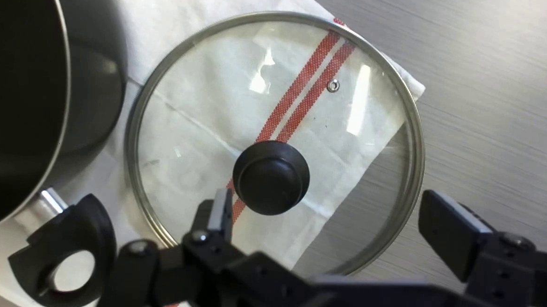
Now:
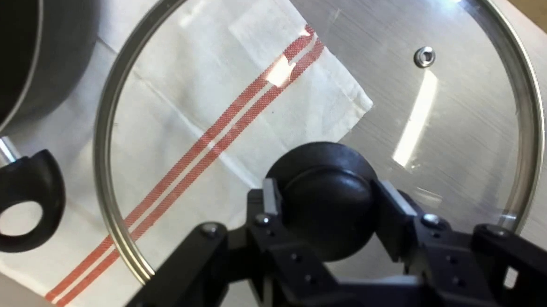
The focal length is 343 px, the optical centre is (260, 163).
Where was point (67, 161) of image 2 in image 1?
[114, 207]
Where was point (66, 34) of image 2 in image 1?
[95, 74]
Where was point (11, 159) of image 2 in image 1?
[59, 210]
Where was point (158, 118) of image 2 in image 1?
[197, 146]
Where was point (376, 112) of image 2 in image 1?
[431, 94]
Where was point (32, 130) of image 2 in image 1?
[78, 182]
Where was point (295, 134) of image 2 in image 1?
[343, 138]
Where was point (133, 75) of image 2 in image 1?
[166, 107]
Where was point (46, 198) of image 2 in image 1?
[97, 246]
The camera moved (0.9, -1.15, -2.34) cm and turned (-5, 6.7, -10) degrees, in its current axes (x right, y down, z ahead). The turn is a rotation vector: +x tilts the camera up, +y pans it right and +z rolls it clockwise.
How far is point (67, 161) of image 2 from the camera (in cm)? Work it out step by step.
Same point in image 1: (114, 207)
Lens distortion: small
With the camera's turn undone = (114, 207) rotated by (5, -6.7, 10) degrees = (62, 148)
Shift in y = 148 - 161 = -13 px
Pixels from centre = 148 - 163 = -15 px
Depth = (focal length · move down - pixels from centre · move ahead) / shift = (343 · (-1.15) - (-15) · (-2.34)) / (-13) = (-394.45 - 35.1) / (-13) = -429.55 / (-13) = 33.0 cm
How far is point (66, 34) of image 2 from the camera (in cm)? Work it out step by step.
Same point in image 1: (95, 74)
Lens distortion: small
With the camera's turn undone = (95, 74) rotated by (5, -6.7, 10) degrees = (59, 0)
Shift in y = 0 - 34 = -34 px
Pixels from centre = 0 - 163 = -163 px
Depth = (focal length · move down - pixels from centre · move ahead) / shift = (343 · (-1.15) - (-163) · (-2.34)) / (-34) = (-394.45 - 381.42) / (-34) = -775.87 / (-34) = 22.8 cm
